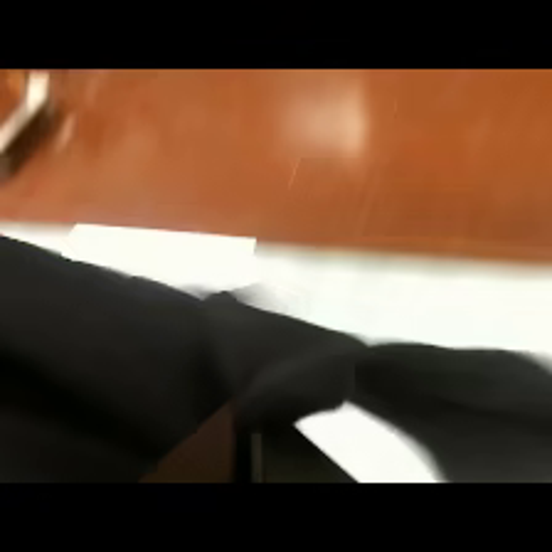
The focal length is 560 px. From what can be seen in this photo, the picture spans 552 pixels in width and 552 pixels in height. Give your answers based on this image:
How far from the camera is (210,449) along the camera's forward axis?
150 mm

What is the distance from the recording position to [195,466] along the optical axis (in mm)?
138
